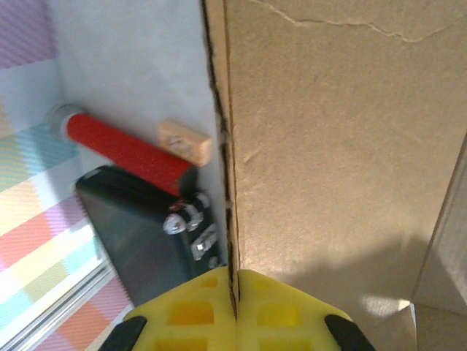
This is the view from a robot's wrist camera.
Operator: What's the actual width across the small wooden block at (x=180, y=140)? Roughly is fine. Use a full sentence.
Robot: To fit around the small wooden block at (x=180, y=140), the fingers should spread 33 millimeters.
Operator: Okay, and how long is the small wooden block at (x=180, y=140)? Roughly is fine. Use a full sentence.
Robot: The real-world length of the small wooden block at (x=180, y=140) comes to approximately 62 millimeters.
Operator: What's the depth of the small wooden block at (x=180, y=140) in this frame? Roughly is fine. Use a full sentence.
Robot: In camera coordinates, the small wooden block at (x=180, y=140) has a depth of 297 millimeters.
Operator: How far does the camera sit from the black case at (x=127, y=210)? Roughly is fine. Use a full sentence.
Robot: As far as I can tell, the black case at (x=127, y=210) is 332 millimeters from the camera.
